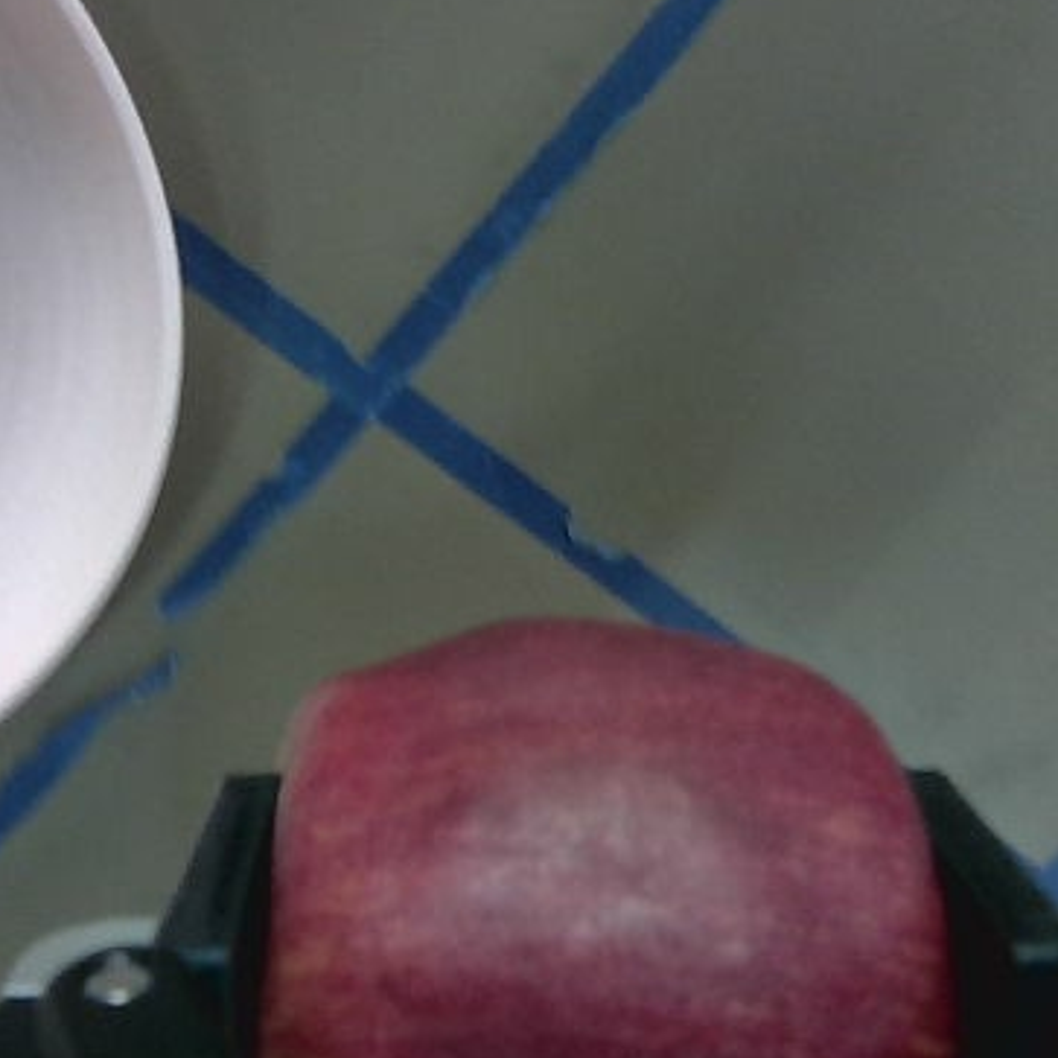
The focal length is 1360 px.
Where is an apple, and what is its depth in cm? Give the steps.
Location: (610, 951)
Edges: (272, 916), (939, 916)
Size in the image = 939 - 272 = 667 px
Real size: about 5.9 cm
Distance = focal length * real size / size in the image = 1360 * 5.9 / 667 = 12.0 cm
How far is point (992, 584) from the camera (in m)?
0.330
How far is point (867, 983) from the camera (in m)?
0.113
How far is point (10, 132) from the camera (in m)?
0.226
